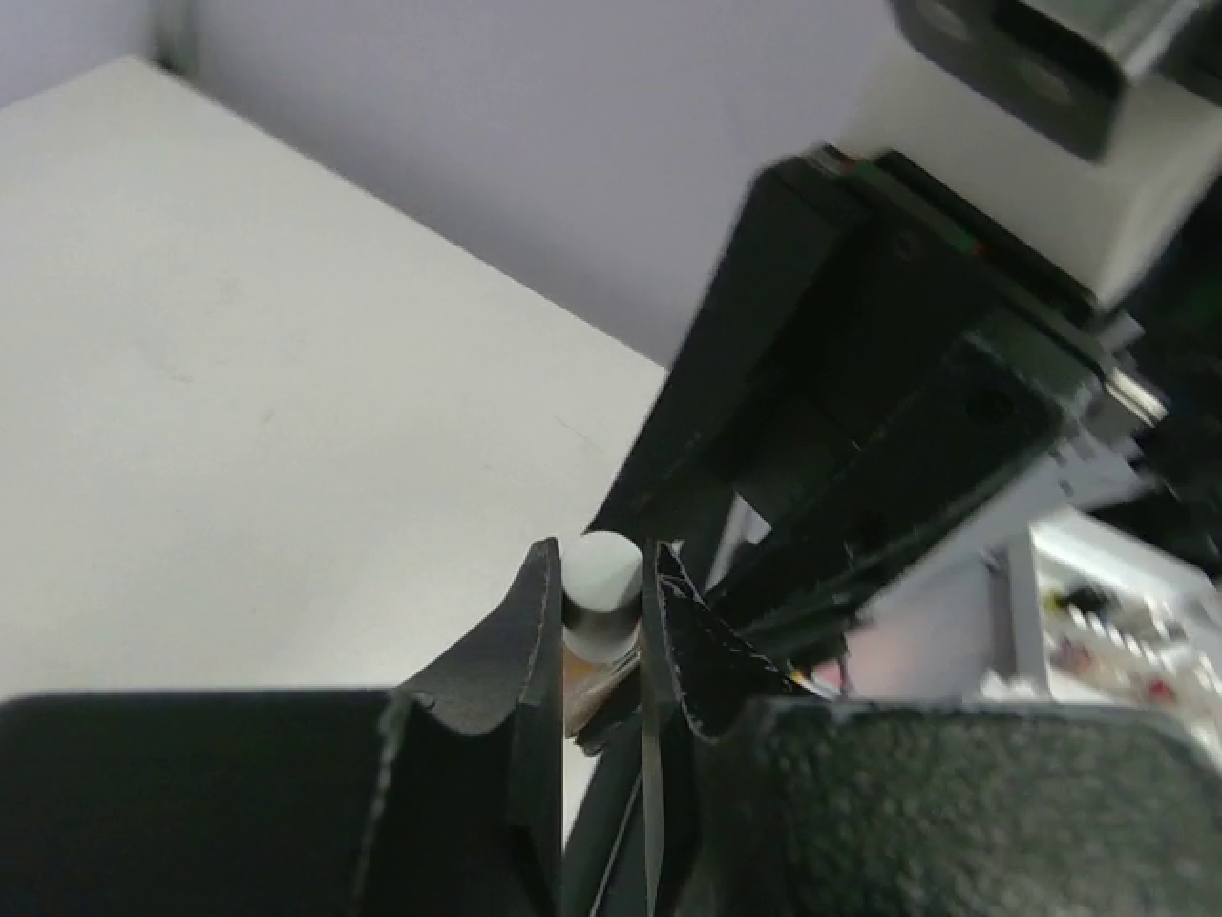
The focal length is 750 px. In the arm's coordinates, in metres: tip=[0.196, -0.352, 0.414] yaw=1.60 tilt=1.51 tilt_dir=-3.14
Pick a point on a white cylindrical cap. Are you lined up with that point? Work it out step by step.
White cylindrical cap: pixel (600, 564)
Spot straight below the gripper: (365, 856)
Error right in the image ≈ -0.006 m, after correcting for the viewing angle (in raw pixels, the point is right of the landing spot)
Error up in the image ≈ -0.010 m, after correcting for the viewing angle (in raw pixels, the point is above the landing spot)
Image right, in the arm's axes = (cos(yaw), sin(yaw)) = (cos(1.60), sin(1.60)) = (-0.029, 1.000)
Image up, in the arm's axes = (-sin(yaw), cos(yaw)) = (-1.000, -0.029)
Move = error right * image right + error up * image up = -0.006 * (-0.029, 1.000) + (-0.010) * (-1.000, -0.029) = (0.010, -0.006) m
Goal = tip + move = (0.196, -0.352) + (0.010, -0.006) = (0.206, -0.358) m
Length of the move = sqrt(0.010^2 + (-0.006)^2) = 0.012 m
Lined up (within 0.02 m)? 0.012 < 0.02, so yes
